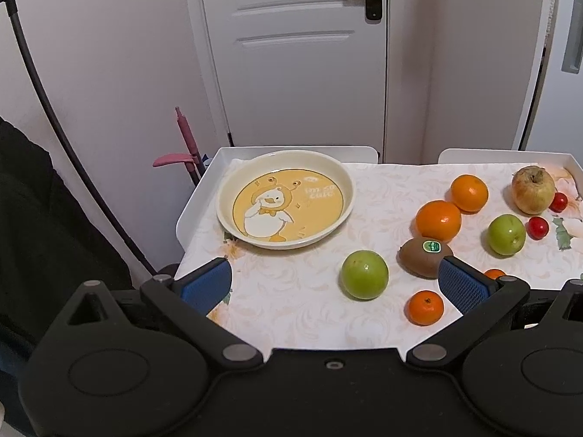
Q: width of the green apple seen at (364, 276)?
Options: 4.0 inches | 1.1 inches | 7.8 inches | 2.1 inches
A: 2.1 inches
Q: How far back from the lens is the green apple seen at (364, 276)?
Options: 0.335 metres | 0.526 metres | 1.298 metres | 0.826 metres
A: 0.335 metres
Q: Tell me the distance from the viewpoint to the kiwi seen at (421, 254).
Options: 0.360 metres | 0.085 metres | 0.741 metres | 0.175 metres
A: 0.360 metres
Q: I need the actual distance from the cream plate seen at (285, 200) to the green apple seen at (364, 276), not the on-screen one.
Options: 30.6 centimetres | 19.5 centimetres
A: 19.5 centimetres
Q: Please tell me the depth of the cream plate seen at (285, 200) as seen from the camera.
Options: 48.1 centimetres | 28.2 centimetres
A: 48.1 centimetres
